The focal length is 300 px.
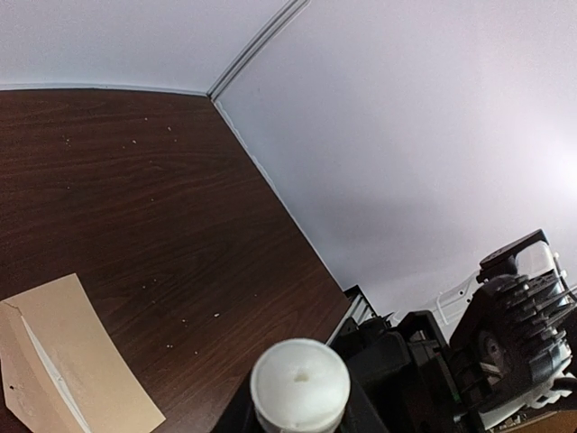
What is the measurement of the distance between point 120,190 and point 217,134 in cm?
35.4

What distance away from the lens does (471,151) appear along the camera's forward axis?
0.60 m

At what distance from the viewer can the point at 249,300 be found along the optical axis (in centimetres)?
52.4

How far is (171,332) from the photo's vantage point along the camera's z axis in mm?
384

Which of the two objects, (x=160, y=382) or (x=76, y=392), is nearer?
(x=76, y=392)

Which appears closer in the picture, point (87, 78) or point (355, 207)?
point (87, 78)

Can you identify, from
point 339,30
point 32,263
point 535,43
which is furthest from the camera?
point 339,30

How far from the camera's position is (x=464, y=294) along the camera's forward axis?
444mm

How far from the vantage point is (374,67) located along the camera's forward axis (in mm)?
647

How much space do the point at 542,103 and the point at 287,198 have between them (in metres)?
0.70

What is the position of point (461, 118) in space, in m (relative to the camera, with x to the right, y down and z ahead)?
(0.373, -0.242, 0.591)

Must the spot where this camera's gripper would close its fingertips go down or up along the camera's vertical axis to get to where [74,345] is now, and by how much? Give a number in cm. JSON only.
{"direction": "down", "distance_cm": 8.7}

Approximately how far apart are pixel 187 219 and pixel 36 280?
0.29 metres

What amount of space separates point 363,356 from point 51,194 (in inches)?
17.72

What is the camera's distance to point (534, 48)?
46.1cm

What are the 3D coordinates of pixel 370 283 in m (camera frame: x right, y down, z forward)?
(0.200, 0.155, 0.787)

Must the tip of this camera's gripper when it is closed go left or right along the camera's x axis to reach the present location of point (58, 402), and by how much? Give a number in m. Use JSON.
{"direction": "left", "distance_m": 0.261}

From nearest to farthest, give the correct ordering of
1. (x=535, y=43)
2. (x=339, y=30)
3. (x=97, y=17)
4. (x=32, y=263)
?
(x=32, y=263) → (x=97, y=17) → (x=535, y=43) → (x=339, y=30)

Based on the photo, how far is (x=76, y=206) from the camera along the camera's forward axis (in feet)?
1.20

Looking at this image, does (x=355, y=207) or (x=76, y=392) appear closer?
(x=76, y=392)

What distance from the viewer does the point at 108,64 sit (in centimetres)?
49.5

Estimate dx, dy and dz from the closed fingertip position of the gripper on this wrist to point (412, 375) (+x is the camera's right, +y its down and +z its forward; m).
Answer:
(0.056, 0.021, 0.037)

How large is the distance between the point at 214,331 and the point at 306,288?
27.5cm

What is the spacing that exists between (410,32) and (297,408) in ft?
2.54

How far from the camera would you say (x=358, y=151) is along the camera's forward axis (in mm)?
720

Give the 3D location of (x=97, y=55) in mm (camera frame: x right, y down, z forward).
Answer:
(-399, -342, 455)

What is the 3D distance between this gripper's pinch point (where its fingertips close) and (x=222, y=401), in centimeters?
36.1
